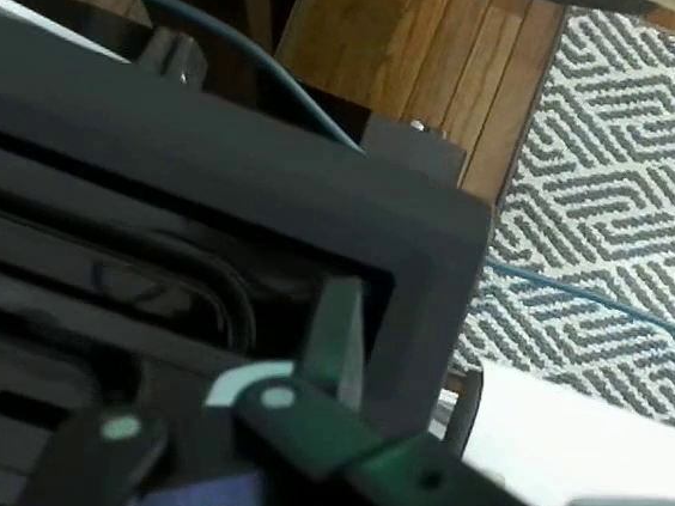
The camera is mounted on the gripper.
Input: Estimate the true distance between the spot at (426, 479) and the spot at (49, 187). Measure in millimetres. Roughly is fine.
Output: 208 mm
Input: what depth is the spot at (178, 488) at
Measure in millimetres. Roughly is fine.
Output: 114 mm
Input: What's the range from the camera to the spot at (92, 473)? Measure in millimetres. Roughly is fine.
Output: 104 mm
